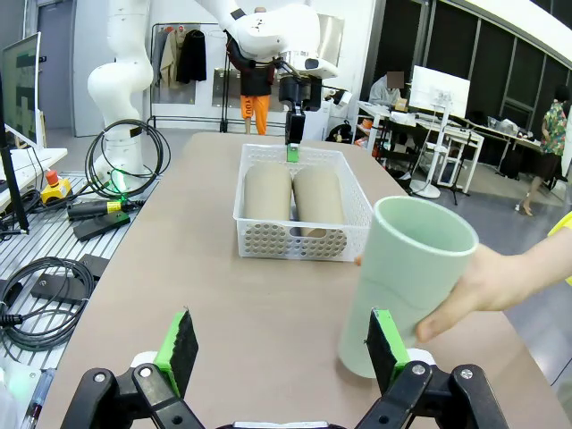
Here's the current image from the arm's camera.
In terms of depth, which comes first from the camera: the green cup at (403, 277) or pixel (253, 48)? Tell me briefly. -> The green cup at (403, 277), I think.
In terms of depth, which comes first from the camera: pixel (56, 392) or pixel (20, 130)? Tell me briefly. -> Pixel (56, 392), I think.
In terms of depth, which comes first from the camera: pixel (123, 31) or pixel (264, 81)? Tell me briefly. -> Pixel (123, 31), I think.
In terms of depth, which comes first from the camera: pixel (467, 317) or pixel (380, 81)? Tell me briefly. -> Pixel (467, 317), I think.
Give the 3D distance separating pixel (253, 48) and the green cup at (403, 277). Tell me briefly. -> About 57.5 cm apart.
